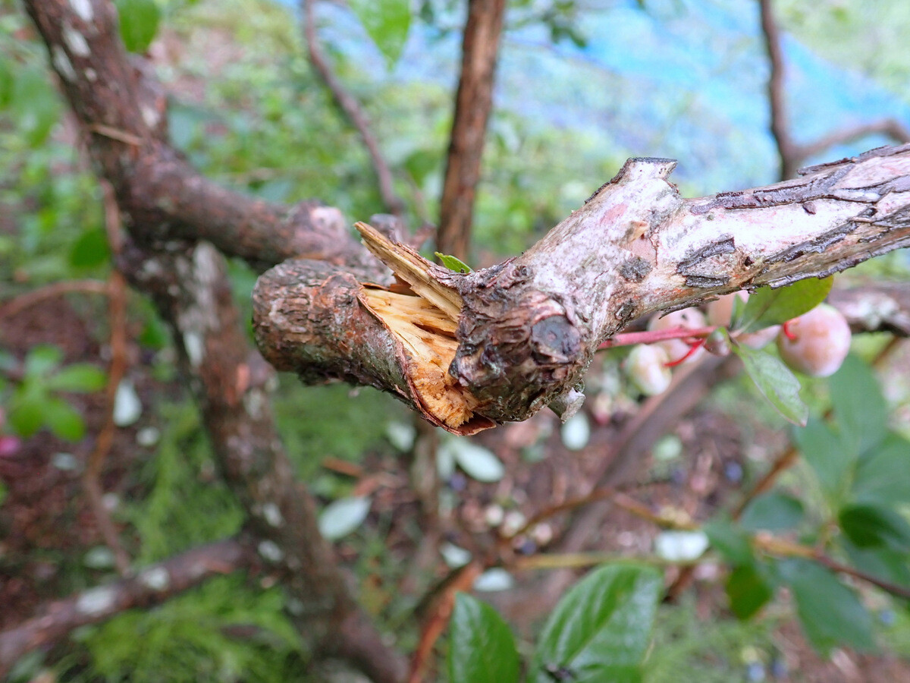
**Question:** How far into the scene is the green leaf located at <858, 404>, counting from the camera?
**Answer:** About 22.1 cm

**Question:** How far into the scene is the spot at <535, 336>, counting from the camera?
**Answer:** About 8.2 cm

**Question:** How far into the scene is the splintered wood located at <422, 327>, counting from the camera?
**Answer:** About 10.2 cm

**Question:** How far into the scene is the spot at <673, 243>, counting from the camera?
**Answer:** About 9.4 cm

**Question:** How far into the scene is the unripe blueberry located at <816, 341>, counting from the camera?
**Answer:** About 12.5 cm

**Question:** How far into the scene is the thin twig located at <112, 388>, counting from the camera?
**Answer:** About 25.6 cm

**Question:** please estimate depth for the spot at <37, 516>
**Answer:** About 34.5 cm

